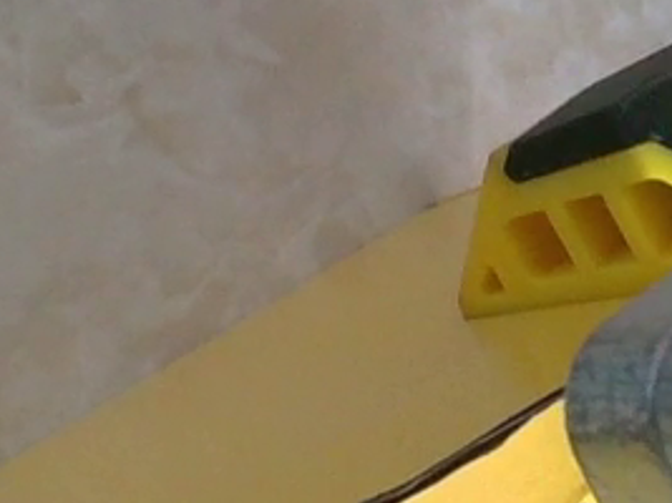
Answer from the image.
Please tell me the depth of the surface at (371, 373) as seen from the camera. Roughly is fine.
Roughly 168 millimetres from the viewpoint.
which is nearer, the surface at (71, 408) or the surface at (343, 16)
That's the surface at (71, 408).
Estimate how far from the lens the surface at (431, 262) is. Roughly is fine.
234 millimetres from the camera.
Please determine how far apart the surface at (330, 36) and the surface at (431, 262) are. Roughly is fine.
Roughly 116 millimetres.
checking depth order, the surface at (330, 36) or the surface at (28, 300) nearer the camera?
That would be the surface at (28, 300).
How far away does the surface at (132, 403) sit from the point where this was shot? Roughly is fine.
Close to 231 millimetres.
